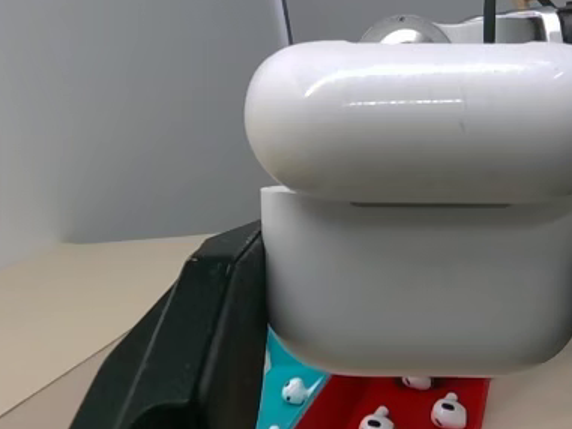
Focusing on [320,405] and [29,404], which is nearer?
[320,405]

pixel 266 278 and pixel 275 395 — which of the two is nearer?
pixel 266 278

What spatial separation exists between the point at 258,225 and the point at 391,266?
0.023 meters

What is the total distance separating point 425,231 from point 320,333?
0.074 ft

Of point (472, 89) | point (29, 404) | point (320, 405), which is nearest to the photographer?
point (472, 89)

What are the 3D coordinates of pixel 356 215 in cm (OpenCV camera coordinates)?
(1.0, 0.0, 8.4)

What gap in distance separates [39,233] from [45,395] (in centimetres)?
54.9

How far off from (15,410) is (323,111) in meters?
0.410

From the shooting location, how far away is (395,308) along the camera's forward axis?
3.41 inches

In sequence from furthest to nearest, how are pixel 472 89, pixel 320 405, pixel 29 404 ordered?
pixel 29 404 → pixel 320 405 → pixel 472 89

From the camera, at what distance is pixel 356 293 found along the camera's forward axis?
3.41 inches

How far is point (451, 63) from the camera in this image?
2.78 inches

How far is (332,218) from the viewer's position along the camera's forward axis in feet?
0.277

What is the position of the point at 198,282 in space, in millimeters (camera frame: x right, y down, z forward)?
(-11, 9, 79)

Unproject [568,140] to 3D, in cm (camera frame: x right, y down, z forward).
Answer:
(3.4, -0.9, 6.9)

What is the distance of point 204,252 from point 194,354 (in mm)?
23

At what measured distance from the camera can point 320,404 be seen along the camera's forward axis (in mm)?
286

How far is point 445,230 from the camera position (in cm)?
8.2

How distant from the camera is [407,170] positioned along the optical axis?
0.073 m

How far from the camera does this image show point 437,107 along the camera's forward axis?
0.228 feet

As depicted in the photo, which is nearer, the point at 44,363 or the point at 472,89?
the point at 472,89

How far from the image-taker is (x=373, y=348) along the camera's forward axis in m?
0.089
